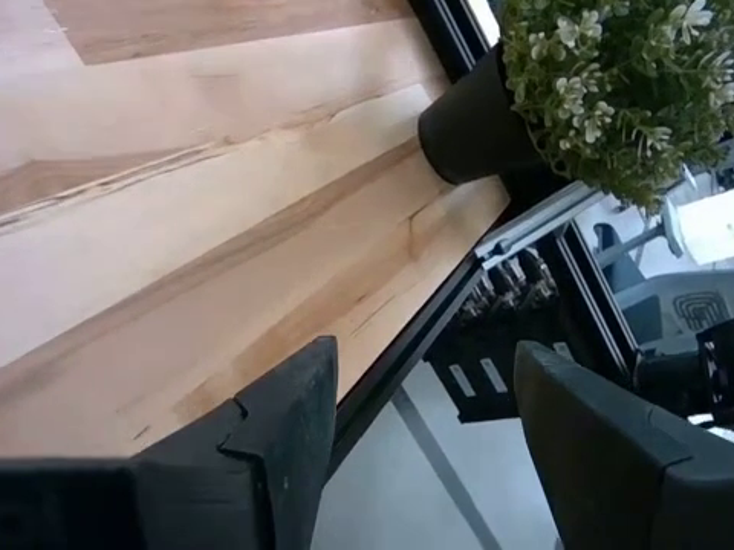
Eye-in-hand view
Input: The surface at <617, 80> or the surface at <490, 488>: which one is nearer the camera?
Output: surface at <617, 80>
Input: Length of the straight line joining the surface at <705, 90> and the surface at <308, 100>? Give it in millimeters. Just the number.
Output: 210
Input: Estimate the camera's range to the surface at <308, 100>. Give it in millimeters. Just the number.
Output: 296
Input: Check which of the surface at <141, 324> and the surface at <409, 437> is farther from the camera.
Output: surface at <409, 437>
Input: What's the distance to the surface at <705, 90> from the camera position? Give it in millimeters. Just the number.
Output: 232
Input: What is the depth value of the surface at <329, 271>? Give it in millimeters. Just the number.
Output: 270
